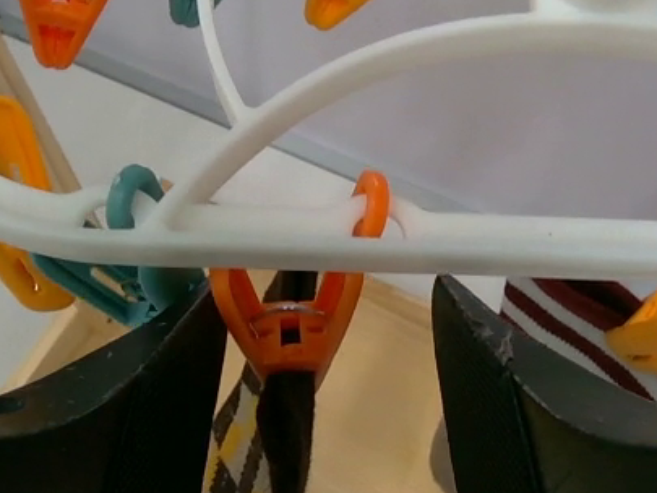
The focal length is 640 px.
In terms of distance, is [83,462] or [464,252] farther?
[464,252]

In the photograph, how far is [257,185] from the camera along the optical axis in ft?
2.154

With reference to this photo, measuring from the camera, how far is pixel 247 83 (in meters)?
0.658

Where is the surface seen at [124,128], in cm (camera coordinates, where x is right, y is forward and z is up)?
(-22.0, 68.0, 12.7)

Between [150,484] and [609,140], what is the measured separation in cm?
50.3

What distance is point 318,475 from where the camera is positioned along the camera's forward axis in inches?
20.89

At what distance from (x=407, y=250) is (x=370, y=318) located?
49.2 cm

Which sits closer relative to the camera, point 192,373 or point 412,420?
point 192,373

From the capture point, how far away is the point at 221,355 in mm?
145

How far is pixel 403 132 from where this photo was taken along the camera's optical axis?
24.16 inches

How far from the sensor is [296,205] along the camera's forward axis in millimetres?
649

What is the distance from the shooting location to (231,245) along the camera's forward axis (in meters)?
0.103

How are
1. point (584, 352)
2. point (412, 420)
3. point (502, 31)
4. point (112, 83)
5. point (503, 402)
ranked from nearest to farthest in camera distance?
point (503, 402)
point (502, 31)
point (584, 352)
point (412, 420)
point (112, 83)

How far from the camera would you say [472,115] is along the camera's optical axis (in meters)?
0.555

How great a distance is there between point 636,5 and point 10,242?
0.396ft

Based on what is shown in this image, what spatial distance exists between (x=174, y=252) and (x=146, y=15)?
0.607 meters

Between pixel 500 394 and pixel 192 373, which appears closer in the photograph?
pixel 500 394

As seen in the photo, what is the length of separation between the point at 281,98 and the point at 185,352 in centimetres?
4.8

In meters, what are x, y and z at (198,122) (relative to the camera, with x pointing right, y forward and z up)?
(-0.141, 0.689, 0.136)

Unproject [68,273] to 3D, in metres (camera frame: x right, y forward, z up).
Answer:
(-0.053, 0.131, -0.005)

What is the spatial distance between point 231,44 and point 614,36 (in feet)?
1.805

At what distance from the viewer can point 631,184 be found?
0.539 metres

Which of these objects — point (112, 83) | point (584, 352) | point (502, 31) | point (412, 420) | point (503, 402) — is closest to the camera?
point (503, 402)
